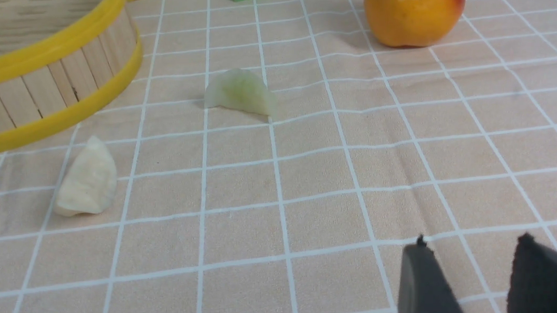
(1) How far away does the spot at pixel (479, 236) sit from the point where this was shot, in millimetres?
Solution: 267 mm
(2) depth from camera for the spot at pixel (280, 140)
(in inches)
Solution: 13.5 in
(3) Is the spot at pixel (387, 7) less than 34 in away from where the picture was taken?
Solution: yes
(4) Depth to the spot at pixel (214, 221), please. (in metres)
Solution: 0.291 m
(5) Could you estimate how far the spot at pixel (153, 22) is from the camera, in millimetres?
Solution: 494 mm
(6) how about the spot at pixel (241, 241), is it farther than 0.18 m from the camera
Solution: yes
